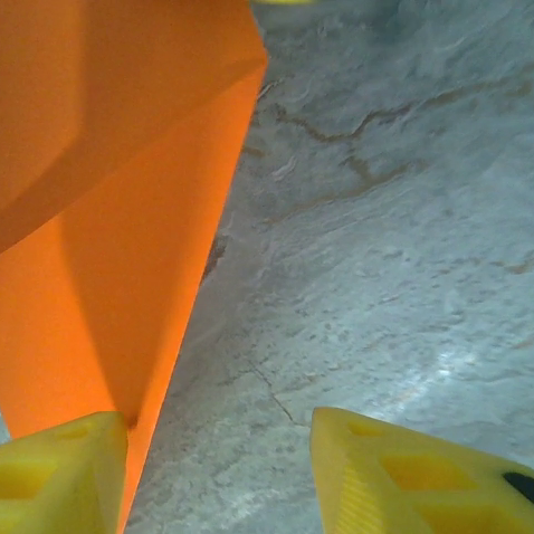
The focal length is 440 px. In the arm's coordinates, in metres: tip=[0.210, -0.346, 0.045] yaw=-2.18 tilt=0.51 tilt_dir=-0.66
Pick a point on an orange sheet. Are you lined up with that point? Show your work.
Orange sheet: pixel (74, 127)
Going straight down, the gripper lands at: (213, 403)
Error right in the image ≈ -0.038 m
Error up in the image ≈ 0.075 m
Image right, in the arm's axes = (cos(yaw), sin(yaw)) = (cos(-2.18), sin(-2.18)) = (-0.572, -0.820)
Image up, in the arm's axes = (-sin(yaw), cos(yaw)) = (0.820, -0.572)
Move = error right × image right + error up × image up = -0.038 × (-0.572, -0.820) + 0.075 × (0.820, -0.572) = (0.083, -0.012) m
Goal = tip + move = (0.210, -0.346) + (0.083, -0.012) = (0.293, -0.358) m
Length of the move = √(0.083² + (-0.012)²) = 0.084 m
Lined up (within 0.02 m)? 0.084 ≥ 0.02, so no
